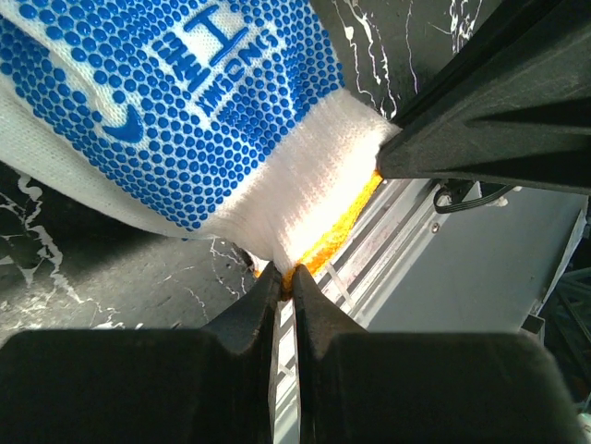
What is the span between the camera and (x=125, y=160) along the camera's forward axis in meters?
0.12

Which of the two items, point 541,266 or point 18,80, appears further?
point 541,266

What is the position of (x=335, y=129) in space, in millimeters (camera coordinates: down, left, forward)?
(-36, -17, 134)

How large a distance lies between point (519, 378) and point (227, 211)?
115 mm

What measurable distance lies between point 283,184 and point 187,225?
0.127 feet

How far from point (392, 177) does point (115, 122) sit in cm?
10.0

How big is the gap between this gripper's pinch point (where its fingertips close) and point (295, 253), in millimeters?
19

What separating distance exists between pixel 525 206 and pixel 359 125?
0.44 metres

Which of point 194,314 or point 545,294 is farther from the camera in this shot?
point 545,294

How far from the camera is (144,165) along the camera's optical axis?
117mm

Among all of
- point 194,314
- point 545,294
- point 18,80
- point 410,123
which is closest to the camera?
point 18,80

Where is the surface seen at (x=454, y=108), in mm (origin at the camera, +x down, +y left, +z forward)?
(-38, -54, 116)

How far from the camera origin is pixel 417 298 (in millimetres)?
343

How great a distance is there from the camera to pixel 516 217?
456mm

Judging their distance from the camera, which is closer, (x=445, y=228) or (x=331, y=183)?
(x=331, y=183)

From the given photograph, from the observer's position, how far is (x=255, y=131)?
13.3cm

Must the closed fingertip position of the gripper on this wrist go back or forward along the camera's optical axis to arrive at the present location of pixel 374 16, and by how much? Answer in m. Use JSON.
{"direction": "forward", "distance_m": 0.061}

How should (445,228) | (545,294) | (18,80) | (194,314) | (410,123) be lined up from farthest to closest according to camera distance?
(545,294) > (445,228) > (194,314) > (410,123) > (18,80)

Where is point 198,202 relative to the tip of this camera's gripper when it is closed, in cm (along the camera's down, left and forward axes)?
(-2.7, 3.2, -2.0)

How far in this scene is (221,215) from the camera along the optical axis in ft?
0.45

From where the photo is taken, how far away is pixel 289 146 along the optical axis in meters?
0.14

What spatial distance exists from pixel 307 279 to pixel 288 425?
19.6cm

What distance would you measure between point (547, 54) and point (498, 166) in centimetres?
4.3

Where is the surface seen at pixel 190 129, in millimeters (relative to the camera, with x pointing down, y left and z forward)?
(-32, 32, 119)

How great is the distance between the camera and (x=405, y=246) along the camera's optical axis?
30.6 centimetres

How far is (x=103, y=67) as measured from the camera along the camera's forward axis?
10.3cm

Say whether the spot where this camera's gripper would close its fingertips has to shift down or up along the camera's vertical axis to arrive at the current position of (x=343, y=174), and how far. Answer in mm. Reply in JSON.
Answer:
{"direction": "up", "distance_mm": 37}
